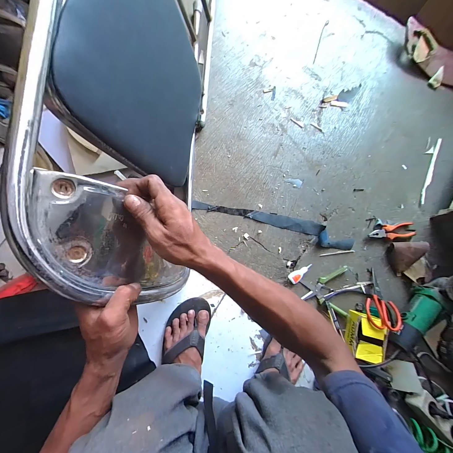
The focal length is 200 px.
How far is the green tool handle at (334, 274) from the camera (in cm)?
60.5
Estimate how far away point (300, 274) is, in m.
0.591
